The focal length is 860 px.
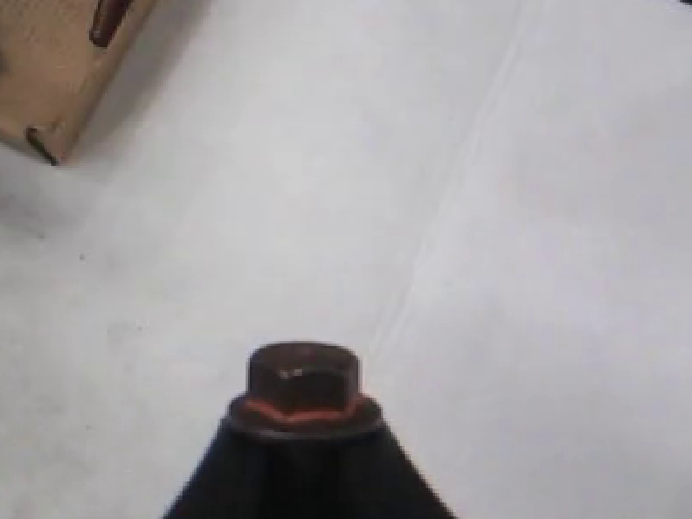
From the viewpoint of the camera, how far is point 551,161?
0.36 metres

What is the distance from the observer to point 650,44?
0.38 meters

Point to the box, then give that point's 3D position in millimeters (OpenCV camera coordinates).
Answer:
(114,56), at (-93, -81, 336)

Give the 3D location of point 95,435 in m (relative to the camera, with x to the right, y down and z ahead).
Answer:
(-0.095, 0.067, 0.322)

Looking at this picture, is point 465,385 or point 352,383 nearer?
point 352,383

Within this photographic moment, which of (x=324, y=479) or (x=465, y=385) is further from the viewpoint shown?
(x=465, y=385)

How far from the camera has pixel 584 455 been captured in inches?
13.30

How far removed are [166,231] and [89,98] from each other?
0.06m

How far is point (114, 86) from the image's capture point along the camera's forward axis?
352 mm

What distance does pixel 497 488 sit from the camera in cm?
33.2

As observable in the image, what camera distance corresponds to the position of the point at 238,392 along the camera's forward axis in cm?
33.0

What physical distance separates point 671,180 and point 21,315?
270mm

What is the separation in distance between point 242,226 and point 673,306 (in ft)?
0.58

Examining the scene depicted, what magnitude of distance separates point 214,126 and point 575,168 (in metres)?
0.15

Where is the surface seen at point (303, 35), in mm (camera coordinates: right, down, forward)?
(-18, -96, 363)

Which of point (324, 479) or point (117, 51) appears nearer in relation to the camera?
point (324, 479)

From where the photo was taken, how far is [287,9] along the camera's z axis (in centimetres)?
36.5

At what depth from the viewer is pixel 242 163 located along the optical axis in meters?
0.35
